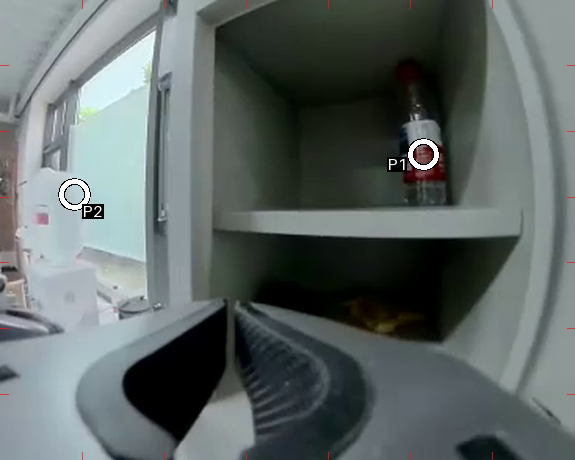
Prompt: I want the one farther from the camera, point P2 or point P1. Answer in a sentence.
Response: It would be point P2.

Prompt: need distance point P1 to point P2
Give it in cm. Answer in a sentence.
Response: They're about 135.3 centimeters apart.

